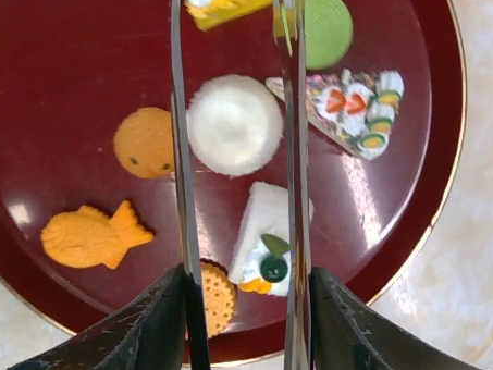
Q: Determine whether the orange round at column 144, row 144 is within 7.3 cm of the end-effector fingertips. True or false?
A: false
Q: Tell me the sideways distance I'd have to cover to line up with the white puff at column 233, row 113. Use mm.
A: left: 11 mm
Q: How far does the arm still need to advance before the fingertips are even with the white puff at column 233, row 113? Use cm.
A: 12.3 cm
